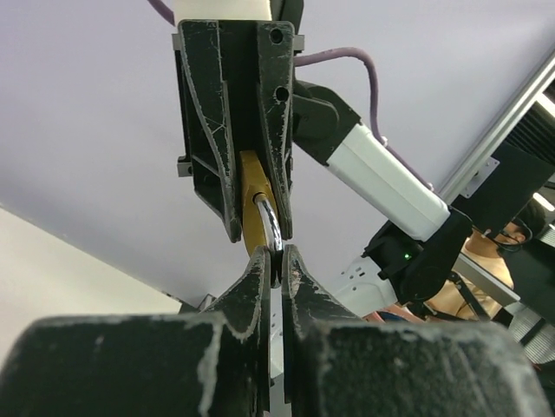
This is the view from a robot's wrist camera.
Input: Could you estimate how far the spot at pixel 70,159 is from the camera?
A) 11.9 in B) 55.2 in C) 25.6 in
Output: C
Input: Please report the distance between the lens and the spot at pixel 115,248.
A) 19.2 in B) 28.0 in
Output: B
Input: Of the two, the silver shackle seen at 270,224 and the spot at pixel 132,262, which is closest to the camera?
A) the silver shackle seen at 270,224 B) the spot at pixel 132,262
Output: A
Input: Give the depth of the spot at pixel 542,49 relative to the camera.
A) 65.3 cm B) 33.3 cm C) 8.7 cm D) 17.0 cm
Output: A
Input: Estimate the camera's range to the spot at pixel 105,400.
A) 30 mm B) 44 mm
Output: A
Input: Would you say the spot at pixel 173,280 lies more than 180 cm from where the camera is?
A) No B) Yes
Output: A
